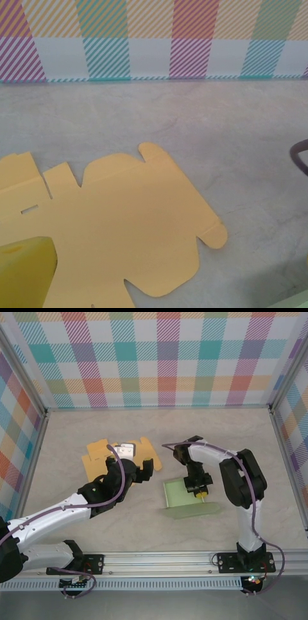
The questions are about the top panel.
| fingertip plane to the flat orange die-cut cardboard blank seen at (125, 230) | 17.8 centimetres |
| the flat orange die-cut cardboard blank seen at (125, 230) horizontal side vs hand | Left |
